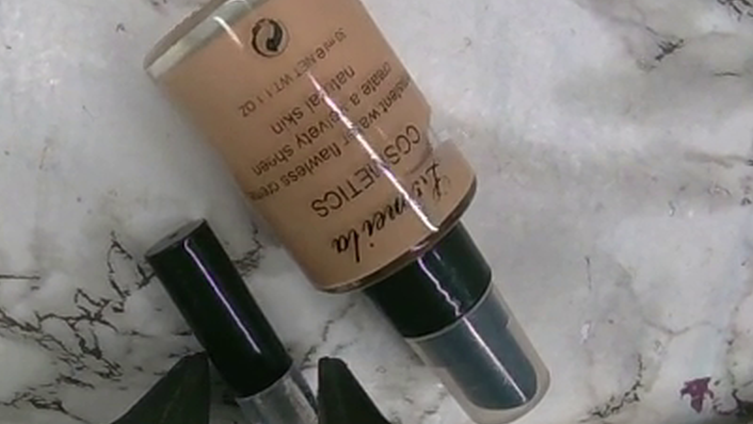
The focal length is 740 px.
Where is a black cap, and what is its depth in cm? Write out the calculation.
Pixel: (191, 262)
Edge pixels: (172, 234), (269, 385)
Apparent size = sqrt((269 - 172)^2 + (385 - 234)^2) = 179 px
Real size: about 3.5 cm
Distance = focal length * real size / apparent size = 740 * 3.5 / 179 = 14.5 cm
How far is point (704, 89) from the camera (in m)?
0.17
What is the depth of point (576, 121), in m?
0.17
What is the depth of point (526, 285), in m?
0.17
